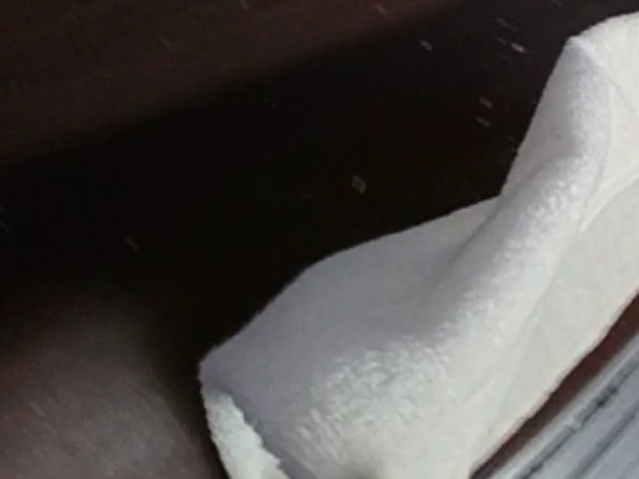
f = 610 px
How far is it from point (x=275, y=107) over to point (x=171, y=247)? Measure in millimetres. Use a full sentence.
From point (x=275, y=107) to point (x=171, y=247) it is 63 mm.
How much is the distance from point (x=120, y=349) to point (x=345, y=376)? Measure in millimetres. Use a full sentence.
The actual distance between point (x=120, y=349) and point (x=345, y=376) is close to 114 mm.
Compute the depth of point (x=171, y=247) in camera coordinates. Measure in millimetres. Use a full sentence.
From where the picture was taken, point (x=171, y=247) is about 201 mm away.
Report the depth value at point (x=120, y=349). Measure in millimetres. Use a full sentence.
Point (x=120, y=349) appears at a camera distance of 193 mm.
does point (x=285, y=231) exceed 400 mm in distance from the camera
Answer yes or no.
No.
In three-dimensional space, how far apart are point (x=35, y=273) and point (x=285, y=231)? Measure in millimetres. Use a full sentence.
The vector from point (x=35, y=273) to point (x=285, y=231) has a length of 90 mm.
